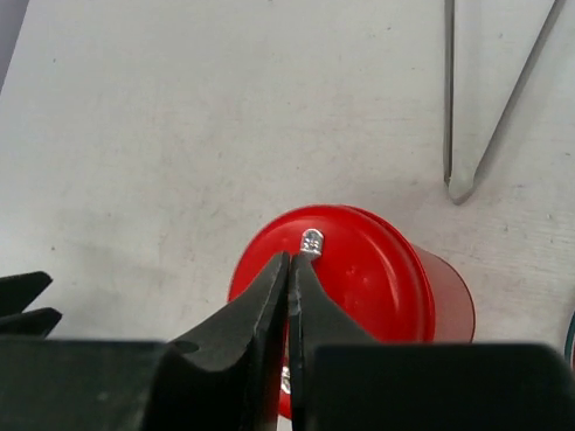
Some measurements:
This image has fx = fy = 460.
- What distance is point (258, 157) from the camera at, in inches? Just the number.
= 18.2
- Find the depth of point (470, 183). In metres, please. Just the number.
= 0.351
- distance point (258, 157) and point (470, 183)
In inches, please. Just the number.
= 8.2
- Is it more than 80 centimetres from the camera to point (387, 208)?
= No
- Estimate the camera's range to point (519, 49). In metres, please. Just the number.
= 0.354
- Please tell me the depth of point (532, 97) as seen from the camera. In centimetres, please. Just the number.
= 34.1
